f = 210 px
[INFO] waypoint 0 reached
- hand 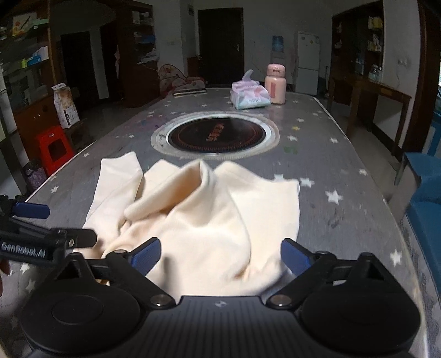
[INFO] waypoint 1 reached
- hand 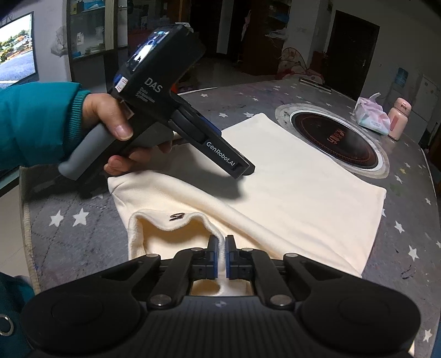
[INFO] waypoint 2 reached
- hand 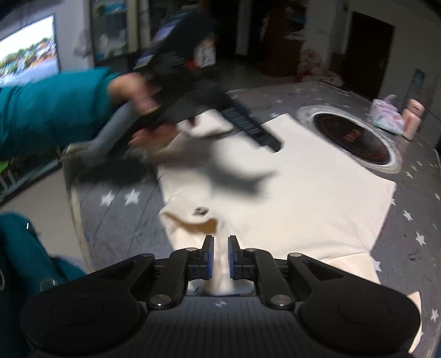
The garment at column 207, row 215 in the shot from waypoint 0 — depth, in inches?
About 8 inches from the camera.

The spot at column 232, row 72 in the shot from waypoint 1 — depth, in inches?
It's roughly 131 inches from the lens.

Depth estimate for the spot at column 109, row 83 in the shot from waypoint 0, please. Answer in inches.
149 inches, roughly.

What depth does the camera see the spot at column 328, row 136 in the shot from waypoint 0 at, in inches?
It's roughly 18 inches from the lens.

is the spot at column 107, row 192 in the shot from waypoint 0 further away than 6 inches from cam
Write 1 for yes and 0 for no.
1

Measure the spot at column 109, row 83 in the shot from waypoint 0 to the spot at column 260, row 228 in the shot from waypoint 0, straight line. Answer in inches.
Estimated: 201 inches.

